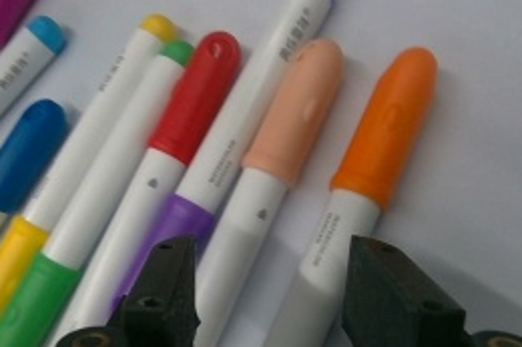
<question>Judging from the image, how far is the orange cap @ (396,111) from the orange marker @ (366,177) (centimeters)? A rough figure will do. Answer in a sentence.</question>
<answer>They're about 2 cm apart.</answer>
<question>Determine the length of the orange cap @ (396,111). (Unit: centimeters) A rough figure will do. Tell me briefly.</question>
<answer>About 5 cm.</answer>
